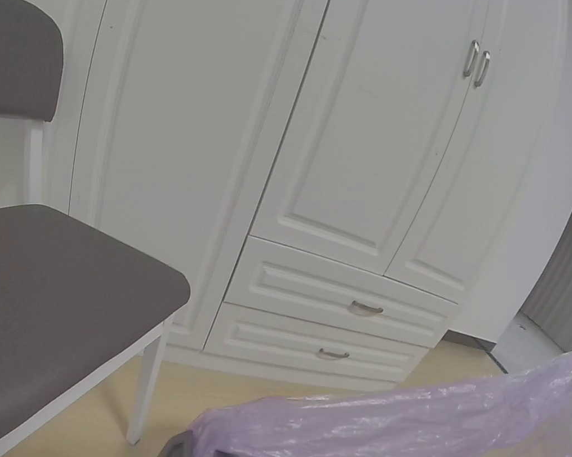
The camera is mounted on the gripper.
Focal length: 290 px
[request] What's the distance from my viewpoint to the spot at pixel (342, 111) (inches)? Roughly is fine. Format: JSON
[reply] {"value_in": 24}
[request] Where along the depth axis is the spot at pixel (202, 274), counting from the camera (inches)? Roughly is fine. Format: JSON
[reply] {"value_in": 26}
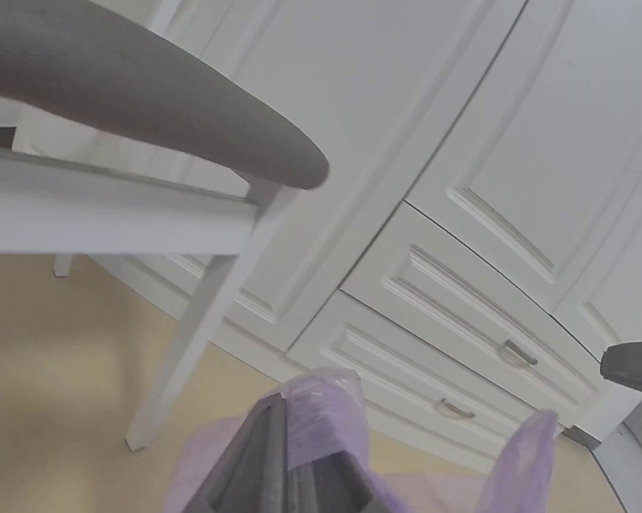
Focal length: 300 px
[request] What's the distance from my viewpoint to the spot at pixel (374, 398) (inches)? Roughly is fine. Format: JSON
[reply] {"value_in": 24}
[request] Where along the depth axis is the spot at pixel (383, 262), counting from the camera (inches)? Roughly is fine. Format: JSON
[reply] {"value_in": 19}
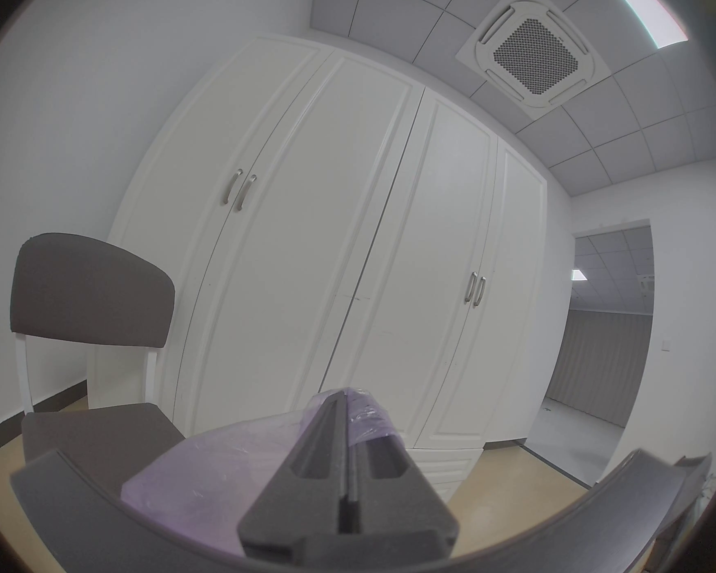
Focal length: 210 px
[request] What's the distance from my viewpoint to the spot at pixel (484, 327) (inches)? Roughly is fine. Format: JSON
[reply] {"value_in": 27}
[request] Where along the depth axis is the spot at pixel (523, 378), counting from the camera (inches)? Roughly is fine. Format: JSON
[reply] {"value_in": 60}
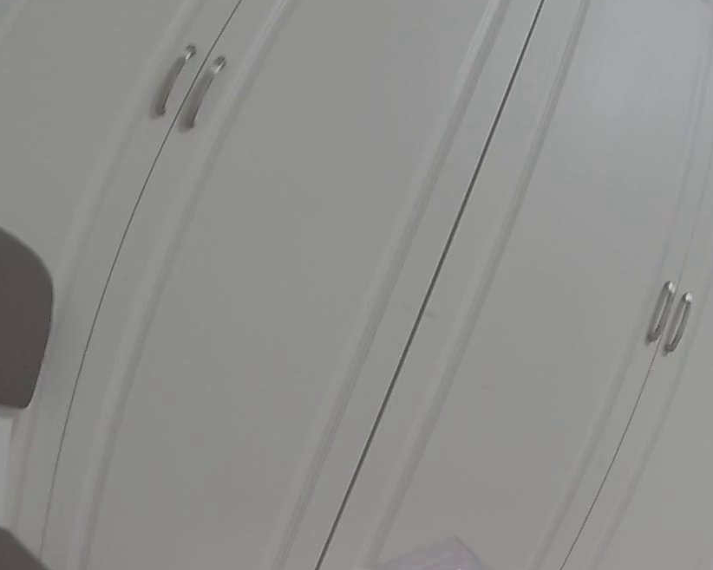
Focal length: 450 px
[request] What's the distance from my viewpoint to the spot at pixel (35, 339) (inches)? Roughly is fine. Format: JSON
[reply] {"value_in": 19}
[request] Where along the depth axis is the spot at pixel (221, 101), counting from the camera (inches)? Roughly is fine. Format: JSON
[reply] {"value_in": 23}
